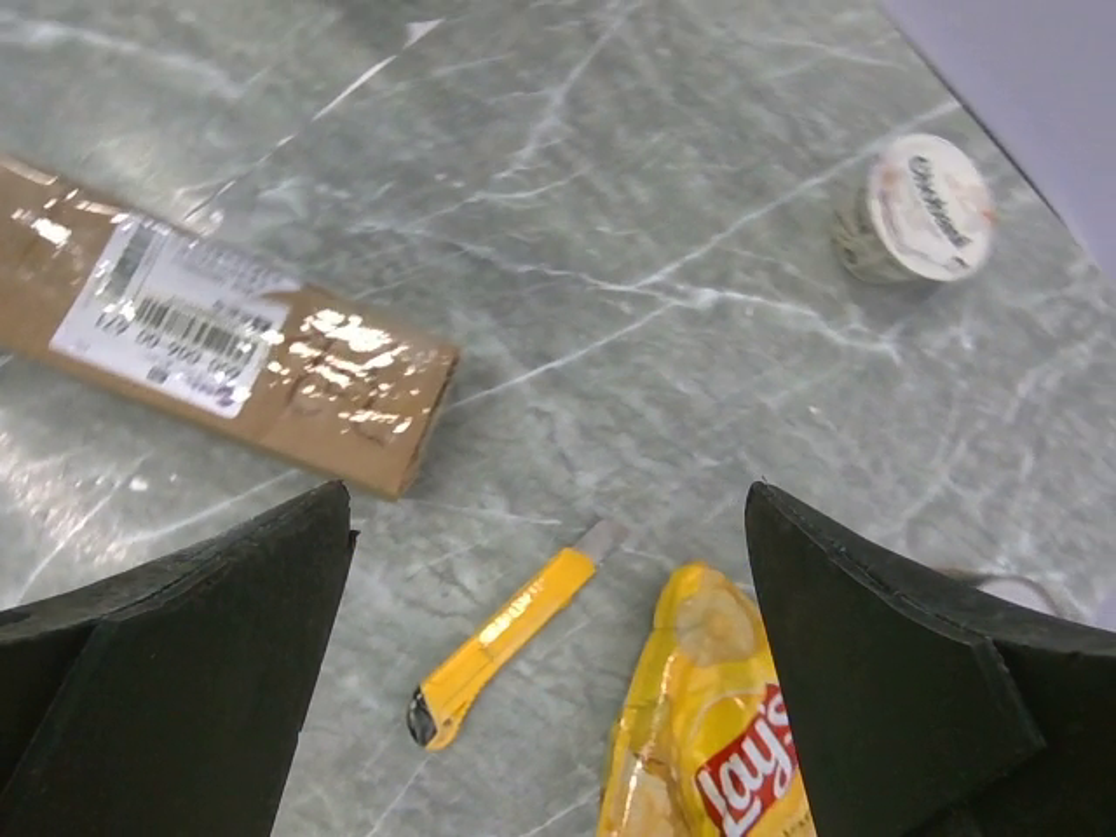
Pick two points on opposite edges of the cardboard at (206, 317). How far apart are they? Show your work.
Real span ≈ 7.4 cm
Opposite edges: (168, 412), (234, 249)
Span in pixels = √((234 - 168)² + (412 - 249)²) = 176 px
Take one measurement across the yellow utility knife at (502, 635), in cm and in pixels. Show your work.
Real span ≈ 14.7 cm
Opposite edges: (415, 738), (599, 521)
Span in pixels = √((599 - 415)² + (738 - 521)²) = 285 px
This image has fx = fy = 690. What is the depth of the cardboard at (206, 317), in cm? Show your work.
Depth = focal length · real span / span in pixels = 690 · 7.4 / 176 = 29.0 cm
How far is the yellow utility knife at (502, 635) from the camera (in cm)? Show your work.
Depth = focal length · real span / span in pixels = 690 · 14.7 / 285 = 35.6 cm
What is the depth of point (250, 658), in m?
0.10
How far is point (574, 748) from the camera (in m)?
0.38
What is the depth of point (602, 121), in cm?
42.6
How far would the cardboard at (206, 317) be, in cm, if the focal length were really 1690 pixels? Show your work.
Depth = focal length · real span / span in pixels = 1690 · 7.4 / 176 = 71.1 cm
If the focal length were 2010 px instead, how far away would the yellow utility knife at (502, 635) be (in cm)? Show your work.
Depth = focal length · real span / span in pixels = 2010 · 14.7 / 285 = 103.7 cm
